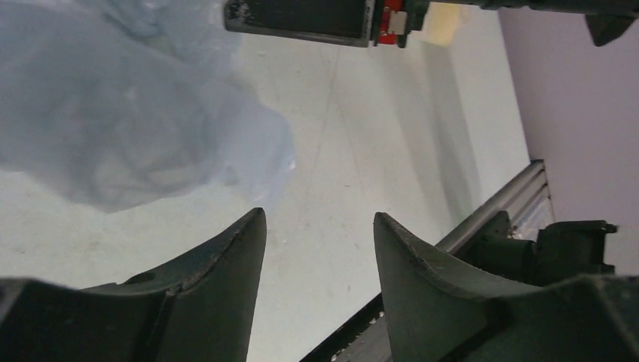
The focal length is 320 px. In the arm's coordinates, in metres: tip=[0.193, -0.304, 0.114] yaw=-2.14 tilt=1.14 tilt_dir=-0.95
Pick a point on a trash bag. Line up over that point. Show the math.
Trash bag: pixel (132, 126)
Going straight down, the gripper lands at: (225, 221)
Error right in the picture ~ -0.063 m
Error up in the picture ~ 0.059 m
Picture right, in the arm's axes = (cos(yaw), sin(yaw)) = (cos(-2.14), sin(-2.14)) = (-0.539, -0.842)
Picture up, in the arm's axes = (-sin(yaw), cos(yaw)) = (0.842, -0.539)
Move = error right * picture right + error up * picture up = -0.063 * (-0.539, -0.842) + 0.059 * (0.842, -0.539) = (0.084, 0.021) m
Target = tip + move = (0.193, -0.304) + (0.084, 0.021) = (0.277, -0.283) m
Length of the move = sqrt(0.084**2 + 0.021**2) = 0.087 m
Lined up before moving (within 0.02 m)? 0.087 >= 0.02, so no
